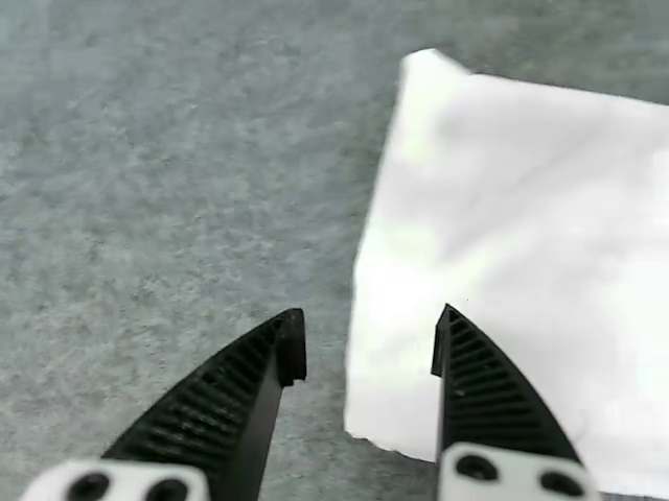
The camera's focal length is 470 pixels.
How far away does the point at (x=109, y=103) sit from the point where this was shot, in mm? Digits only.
179
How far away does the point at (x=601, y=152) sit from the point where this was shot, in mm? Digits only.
182
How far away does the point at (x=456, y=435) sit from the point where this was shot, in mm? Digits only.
84
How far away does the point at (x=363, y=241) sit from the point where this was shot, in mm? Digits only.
191
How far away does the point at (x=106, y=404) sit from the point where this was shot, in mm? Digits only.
198
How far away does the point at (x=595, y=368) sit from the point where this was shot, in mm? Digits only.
188
